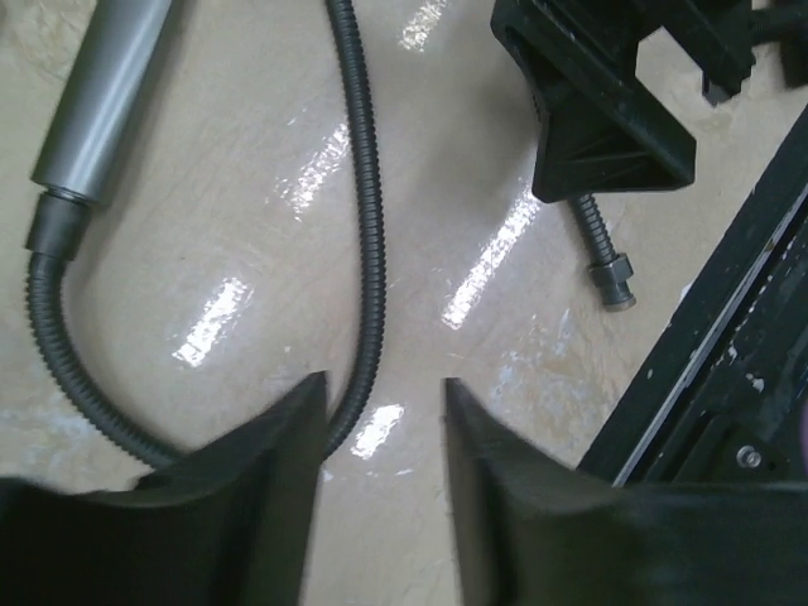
The approach-axis offset between the TCP and the hose seen at <54, 249> is 8.3 cm.
The approach-axis offset between the TCP and the smooth dark end fitting seen at <610, 277> is 11.8 cm.
The sideways correction needed to align the end effector with the smooth dark end fitting seen at <610, 277> is 12.2 cm to the right.
